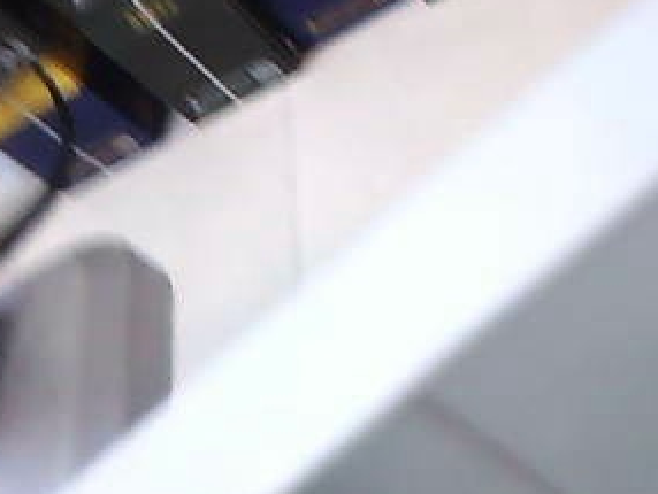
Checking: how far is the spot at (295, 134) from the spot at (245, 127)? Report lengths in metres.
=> Roughly 0.112 metres
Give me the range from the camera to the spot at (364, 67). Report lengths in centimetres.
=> Roughly 141.3 centimetres
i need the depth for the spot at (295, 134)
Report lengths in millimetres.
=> Roughly 1432 millimetres
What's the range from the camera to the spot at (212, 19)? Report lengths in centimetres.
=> Roughly 149.7 centimetres
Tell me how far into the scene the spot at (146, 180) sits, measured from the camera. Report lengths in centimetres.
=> Roughly 159.8 centimetres
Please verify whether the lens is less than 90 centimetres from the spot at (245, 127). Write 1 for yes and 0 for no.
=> 0
